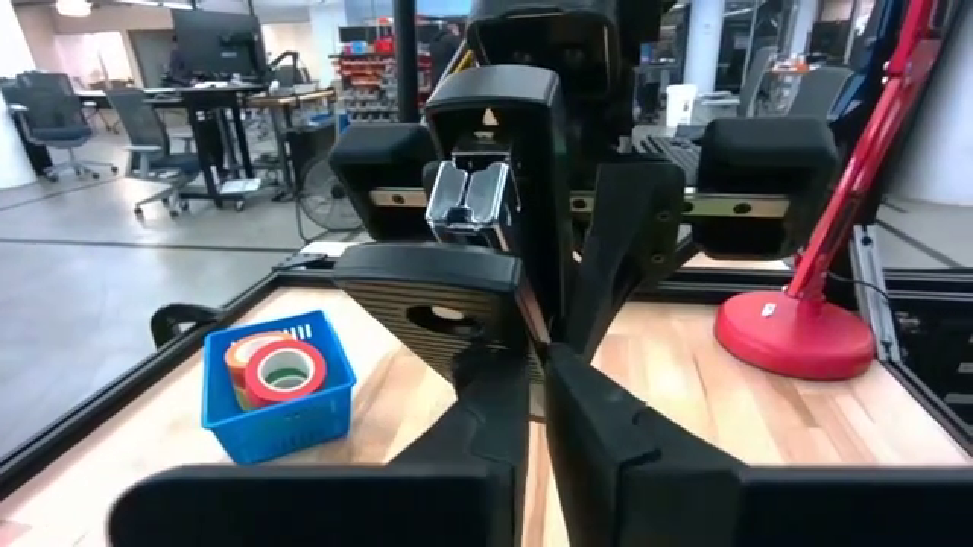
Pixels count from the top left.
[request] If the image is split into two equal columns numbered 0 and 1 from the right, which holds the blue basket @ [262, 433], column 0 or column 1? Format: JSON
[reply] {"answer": "column 1"}
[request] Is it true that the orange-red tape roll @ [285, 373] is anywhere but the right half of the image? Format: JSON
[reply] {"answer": "yes"}
